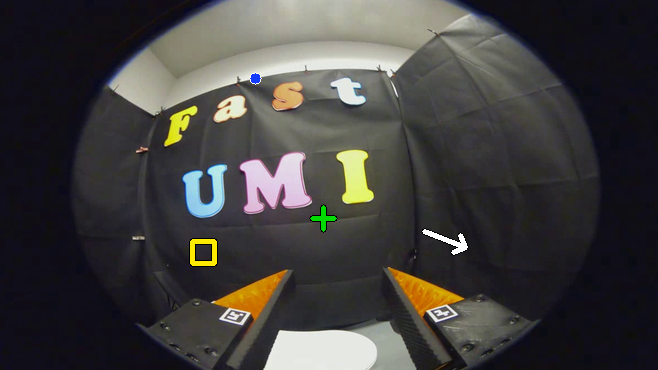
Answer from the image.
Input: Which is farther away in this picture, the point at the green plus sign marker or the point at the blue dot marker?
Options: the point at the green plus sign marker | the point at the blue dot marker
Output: the point at the blue dot marker
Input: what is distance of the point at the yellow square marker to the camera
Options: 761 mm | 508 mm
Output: 761 mm
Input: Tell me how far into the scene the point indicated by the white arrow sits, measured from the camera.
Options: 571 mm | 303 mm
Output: 571 mm
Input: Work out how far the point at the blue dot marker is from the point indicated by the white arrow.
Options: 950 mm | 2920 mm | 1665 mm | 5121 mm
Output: 1665 mm
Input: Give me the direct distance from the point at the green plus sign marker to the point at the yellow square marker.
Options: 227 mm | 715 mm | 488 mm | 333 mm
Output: 715 mm
